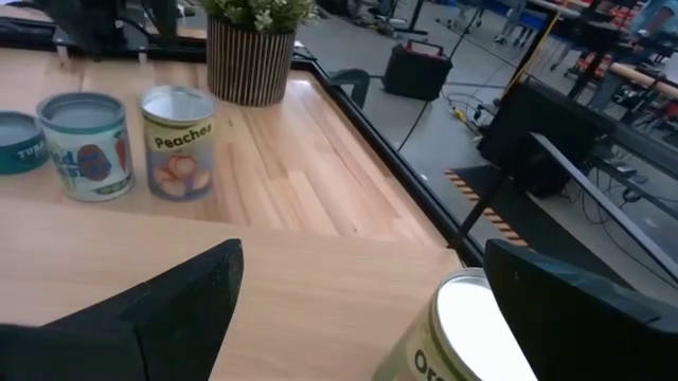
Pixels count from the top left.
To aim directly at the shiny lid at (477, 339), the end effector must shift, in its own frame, down.
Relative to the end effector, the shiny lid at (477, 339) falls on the right.
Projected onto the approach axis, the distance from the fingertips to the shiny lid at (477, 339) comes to 17 millimeters.
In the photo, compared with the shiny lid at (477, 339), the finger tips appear higher.
